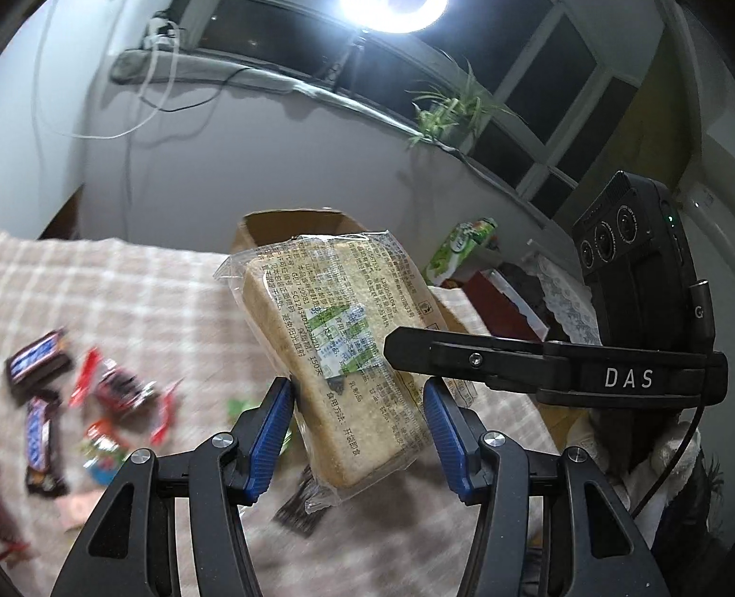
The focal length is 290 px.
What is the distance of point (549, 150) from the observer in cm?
167.0

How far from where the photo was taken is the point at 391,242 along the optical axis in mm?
163

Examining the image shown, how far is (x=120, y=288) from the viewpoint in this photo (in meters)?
0.21

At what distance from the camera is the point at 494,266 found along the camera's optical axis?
0.98 metres

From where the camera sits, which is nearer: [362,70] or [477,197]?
[477,197]

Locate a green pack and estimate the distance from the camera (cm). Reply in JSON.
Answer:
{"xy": [461, 248], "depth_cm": 92.7}

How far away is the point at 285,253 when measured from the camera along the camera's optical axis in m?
0.13

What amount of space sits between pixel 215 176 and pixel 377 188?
41.6 cm

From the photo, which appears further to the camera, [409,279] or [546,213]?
[546,213]

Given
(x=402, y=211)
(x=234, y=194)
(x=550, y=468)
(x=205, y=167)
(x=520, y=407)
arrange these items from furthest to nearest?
(x=402, y=211)
(x=234, y=194)
(x=205, y=167)
(x=520, y=407)
(x=550, y=468)

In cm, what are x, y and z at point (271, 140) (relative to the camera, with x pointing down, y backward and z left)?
(-35.5, -56.3, 21.0)

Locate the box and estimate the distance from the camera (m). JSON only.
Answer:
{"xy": [294, 224], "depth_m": 0.341}

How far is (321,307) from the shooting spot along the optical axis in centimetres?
12.6

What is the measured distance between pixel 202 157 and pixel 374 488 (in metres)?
0.68

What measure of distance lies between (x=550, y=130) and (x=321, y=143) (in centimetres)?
190.7

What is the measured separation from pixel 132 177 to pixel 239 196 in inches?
11.26

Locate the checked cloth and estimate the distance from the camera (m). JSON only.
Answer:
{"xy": [127, 286], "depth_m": 0.212}

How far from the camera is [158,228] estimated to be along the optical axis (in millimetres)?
592

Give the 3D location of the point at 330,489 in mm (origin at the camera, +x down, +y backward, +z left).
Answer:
(87, -112, 17)

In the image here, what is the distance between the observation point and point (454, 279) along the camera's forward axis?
0.97 m

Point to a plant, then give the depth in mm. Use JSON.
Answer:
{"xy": [446, 110], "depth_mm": 599}
